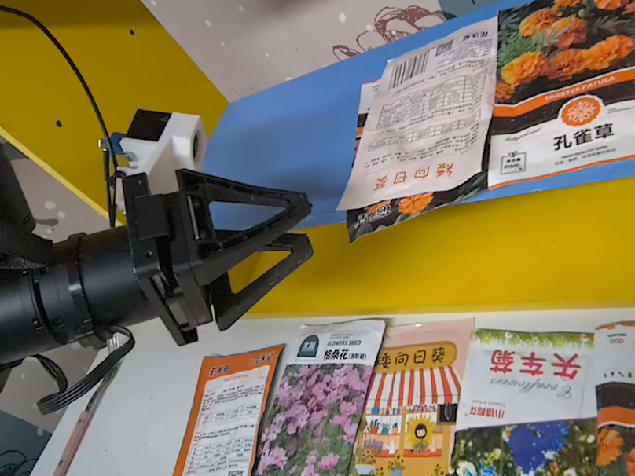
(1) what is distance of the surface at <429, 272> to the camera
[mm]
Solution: 493 mm
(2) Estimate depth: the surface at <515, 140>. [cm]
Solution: 32.0 cm
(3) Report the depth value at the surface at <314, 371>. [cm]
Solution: 51.1 cm
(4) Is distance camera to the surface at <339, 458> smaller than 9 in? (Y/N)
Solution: N
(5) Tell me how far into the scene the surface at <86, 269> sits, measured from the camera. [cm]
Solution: 31.1 cm
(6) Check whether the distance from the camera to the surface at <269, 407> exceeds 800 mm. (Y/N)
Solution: N
